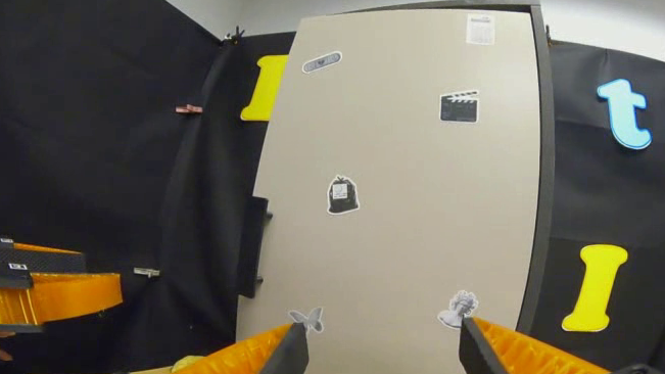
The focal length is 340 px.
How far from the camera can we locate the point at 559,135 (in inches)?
28.38

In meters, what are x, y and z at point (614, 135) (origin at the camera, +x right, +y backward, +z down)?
(0.776, -0.650, -0.159)

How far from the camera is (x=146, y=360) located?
853 millimetres

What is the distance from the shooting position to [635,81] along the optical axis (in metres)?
0.63

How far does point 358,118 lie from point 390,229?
0.466 ft

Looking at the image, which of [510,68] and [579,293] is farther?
[579,293]

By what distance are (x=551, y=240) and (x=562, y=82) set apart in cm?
52.3

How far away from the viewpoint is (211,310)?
93.5 cm

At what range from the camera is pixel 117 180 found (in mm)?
840

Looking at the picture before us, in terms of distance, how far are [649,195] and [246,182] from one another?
1.19m

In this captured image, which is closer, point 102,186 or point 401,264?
point 401,264

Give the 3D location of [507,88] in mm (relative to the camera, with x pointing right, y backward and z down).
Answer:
(190, -307, -124)

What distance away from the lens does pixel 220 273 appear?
93.2cm

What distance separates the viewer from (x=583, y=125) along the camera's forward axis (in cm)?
69.5

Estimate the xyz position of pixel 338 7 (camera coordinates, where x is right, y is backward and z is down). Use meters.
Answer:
(0.001, -1.304, -0.935)

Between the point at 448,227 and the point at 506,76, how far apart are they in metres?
0.20

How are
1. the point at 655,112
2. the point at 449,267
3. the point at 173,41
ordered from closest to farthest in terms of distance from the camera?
the point at 449,267 → the point at 655,112 → the point at 173,41

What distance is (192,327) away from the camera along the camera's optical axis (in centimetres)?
93.5

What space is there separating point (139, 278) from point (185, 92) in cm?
71.2

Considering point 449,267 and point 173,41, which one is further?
point 173,41

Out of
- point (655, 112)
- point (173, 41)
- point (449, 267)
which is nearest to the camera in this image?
point (449, 267)

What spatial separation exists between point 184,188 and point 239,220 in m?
0.23

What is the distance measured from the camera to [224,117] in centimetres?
102.4
